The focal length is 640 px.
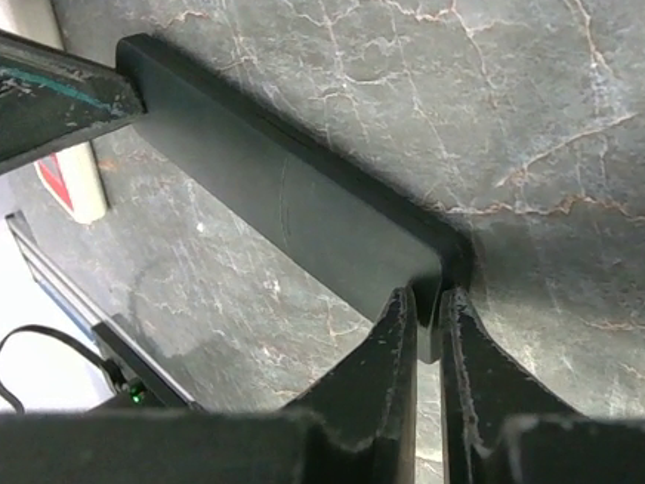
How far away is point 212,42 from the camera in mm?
197

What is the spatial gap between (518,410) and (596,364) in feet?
0.201

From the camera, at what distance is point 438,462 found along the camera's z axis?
20.4 cm

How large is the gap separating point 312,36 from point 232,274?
13.5 cm

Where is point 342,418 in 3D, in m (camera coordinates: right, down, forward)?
(0.003, 0.021, 0.077)

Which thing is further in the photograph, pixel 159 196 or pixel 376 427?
pixel 159 196

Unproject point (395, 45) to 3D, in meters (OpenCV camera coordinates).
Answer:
(0.016, -0.042, 0.134)

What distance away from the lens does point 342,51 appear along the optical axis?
0.490 feet

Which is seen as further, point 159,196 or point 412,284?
point 159,196

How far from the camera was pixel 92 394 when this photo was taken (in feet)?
2.637

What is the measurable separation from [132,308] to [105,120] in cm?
25.3

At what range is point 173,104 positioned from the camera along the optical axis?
21.1 centimetres

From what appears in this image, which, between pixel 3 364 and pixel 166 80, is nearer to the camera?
pixel 166 80

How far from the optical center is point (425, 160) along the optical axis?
0.469 feet

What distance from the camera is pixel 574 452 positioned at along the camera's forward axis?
0.031 m

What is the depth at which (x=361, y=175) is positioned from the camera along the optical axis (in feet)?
0.528

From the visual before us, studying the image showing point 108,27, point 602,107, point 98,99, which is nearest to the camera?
point 602,107

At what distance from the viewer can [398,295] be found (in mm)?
136

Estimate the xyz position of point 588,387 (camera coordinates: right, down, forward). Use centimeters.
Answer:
(5.8, 3.2, 13.3)

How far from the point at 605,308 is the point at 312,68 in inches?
3.60

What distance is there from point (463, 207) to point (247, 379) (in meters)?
0.207

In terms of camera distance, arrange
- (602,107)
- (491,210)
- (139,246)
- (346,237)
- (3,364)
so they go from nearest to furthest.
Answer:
(602,107)
(491,210)
(346,237)
(139,246)
(3,364)

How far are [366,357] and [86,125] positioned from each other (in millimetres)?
144
